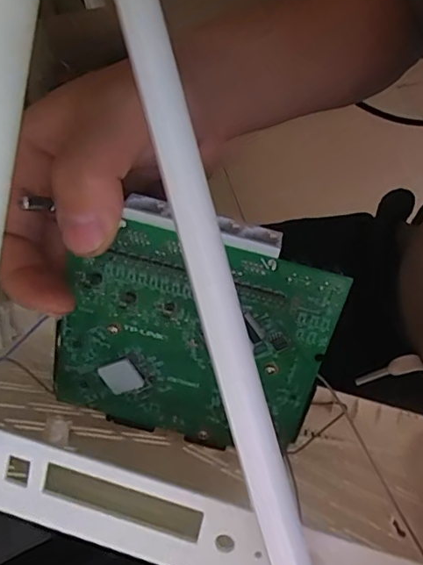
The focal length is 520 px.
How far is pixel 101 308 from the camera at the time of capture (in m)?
0.209

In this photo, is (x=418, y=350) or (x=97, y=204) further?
(x=418, y=350)

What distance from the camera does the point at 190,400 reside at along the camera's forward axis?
22.8 cm

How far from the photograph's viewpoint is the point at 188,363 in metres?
0.217

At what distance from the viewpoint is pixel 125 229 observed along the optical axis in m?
0.188

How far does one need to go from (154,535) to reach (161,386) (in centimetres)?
5.5

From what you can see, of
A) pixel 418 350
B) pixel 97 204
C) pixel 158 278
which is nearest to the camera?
pixel 97 204

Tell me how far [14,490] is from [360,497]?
0.147m

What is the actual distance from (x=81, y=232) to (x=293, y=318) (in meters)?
0.083

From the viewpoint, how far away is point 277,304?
0.635 feet

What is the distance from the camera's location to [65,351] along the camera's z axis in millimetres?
225

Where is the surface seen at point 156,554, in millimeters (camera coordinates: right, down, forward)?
(-18, 95, 196)

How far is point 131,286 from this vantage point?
0.660 ft

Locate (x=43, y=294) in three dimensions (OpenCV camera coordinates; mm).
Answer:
(-58, 3, 186)

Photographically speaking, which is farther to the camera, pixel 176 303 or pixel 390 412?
pixel 390 412

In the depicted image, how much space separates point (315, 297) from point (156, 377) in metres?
0.077

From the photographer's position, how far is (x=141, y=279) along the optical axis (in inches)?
7.82

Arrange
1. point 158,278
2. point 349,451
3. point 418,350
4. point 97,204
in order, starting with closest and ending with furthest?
point 97,204 < point 158,278 < point 349,451 < point 418,350

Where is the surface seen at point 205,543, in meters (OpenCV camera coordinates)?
(-0.001, 0.089, 0.191)

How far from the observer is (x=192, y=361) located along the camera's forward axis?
0.710 feet

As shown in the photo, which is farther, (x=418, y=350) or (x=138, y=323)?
(x=418, y=350)

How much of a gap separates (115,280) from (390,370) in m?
0.196

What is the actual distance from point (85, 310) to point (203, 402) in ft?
0.206
